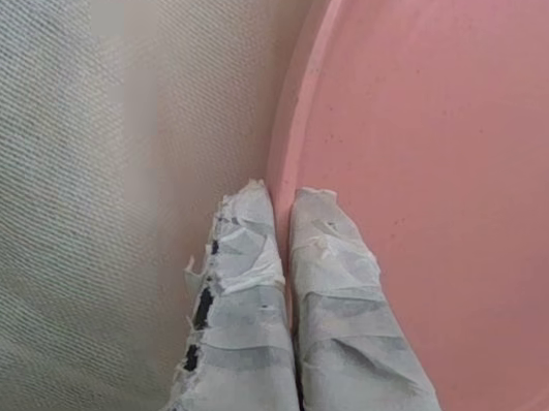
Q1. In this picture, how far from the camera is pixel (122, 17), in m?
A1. 0.128

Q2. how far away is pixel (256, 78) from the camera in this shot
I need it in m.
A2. 0.154

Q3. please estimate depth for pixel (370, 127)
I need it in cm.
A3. 17.1

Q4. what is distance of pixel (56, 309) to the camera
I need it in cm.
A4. 12.9

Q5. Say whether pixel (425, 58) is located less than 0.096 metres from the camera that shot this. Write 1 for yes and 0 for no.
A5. 0

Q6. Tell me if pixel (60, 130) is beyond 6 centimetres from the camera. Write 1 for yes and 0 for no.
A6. 1

